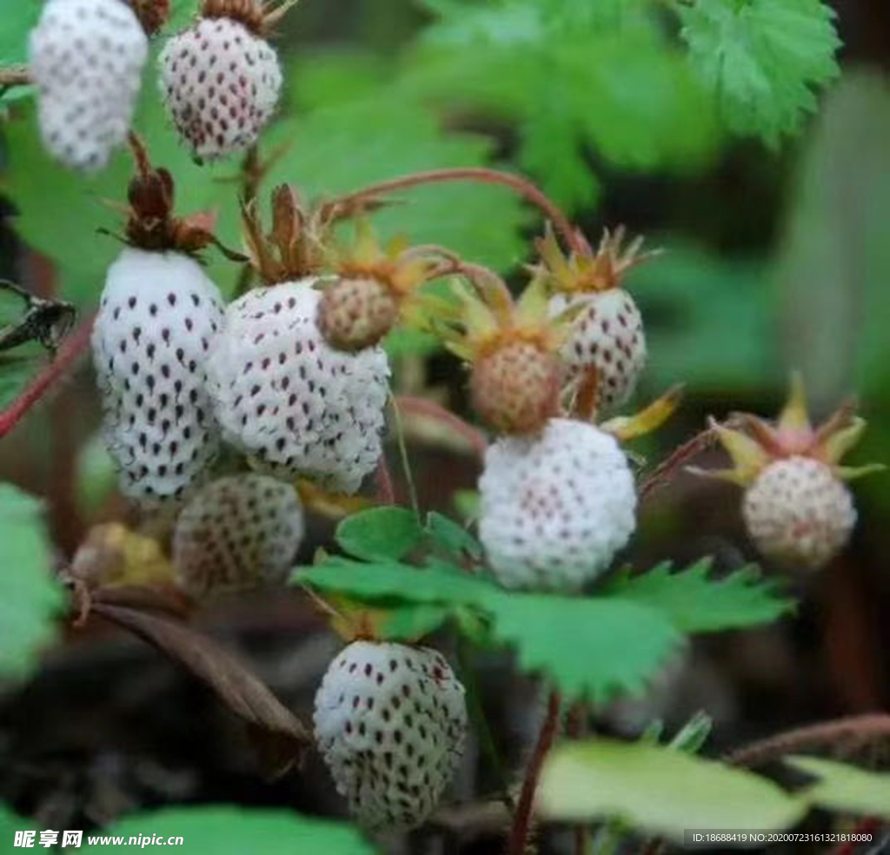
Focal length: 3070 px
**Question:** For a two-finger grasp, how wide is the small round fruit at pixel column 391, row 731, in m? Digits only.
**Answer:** 0.012

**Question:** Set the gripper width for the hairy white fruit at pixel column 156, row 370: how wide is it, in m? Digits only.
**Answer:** 0.009

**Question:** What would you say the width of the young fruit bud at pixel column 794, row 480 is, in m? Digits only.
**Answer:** 0.015

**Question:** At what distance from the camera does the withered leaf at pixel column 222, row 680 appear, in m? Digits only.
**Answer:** 0.274

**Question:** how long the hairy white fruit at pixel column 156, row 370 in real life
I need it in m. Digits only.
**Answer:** 0.021

